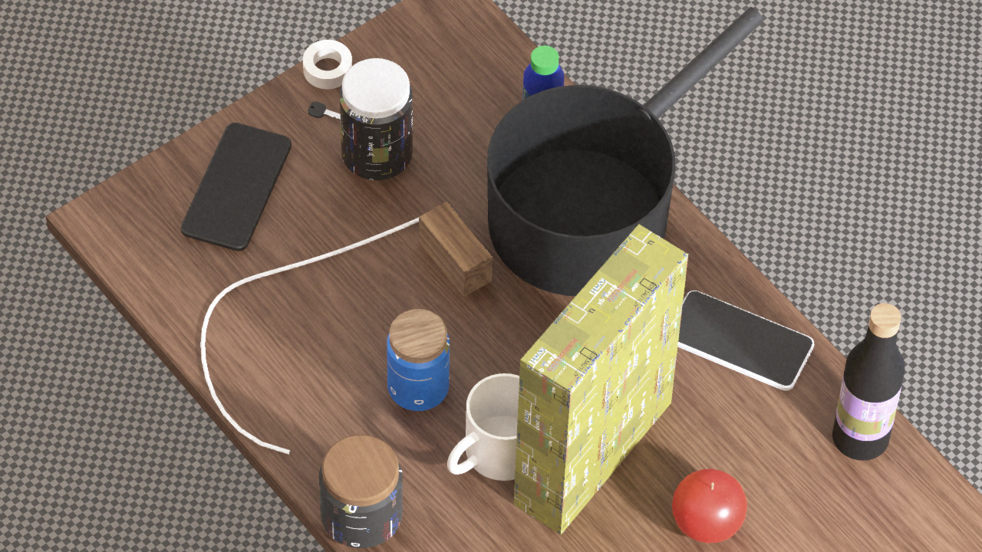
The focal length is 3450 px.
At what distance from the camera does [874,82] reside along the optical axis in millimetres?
4897

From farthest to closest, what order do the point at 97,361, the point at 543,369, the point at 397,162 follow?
the point at 97,361 > the point at 397,162 > the point at 543,369

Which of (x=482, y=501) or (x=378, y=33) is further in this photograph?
(x=378, y=33)

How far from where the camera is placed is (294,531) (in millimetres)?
4477

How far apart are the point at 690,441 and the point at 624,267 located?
295 millimetres

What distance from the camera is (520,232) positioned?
11.911 ft

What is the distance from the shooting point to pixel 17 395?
4.584 metres

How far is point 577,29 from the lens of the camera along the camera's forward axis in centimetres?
494.1

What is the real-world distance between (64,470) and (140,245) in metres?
0.871

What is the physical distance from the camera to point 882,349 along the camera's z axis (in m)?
3.434

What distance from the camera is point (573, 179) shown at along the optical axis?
148.57 inches

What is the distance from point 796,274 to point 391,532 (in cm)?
133.5

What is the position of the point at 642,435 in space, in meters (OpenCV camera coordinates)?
(0.158, 0.167, 3.594)

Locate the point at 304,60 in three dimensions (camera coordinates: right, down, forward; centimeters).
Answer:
(-20.8, -24.1, 383.9)

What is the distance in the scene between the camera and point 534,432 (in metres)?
3.404

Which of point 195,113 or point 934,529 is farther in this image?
point 195,113

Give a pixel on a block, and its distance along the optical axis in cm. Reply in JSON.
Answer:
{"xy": [455, 248], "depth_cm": 366.6}

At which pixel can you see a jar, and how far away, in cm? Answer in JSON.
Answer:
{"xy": [360, 491], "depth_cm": 344.2}

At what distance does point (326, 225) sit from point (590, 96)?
1.045 feet
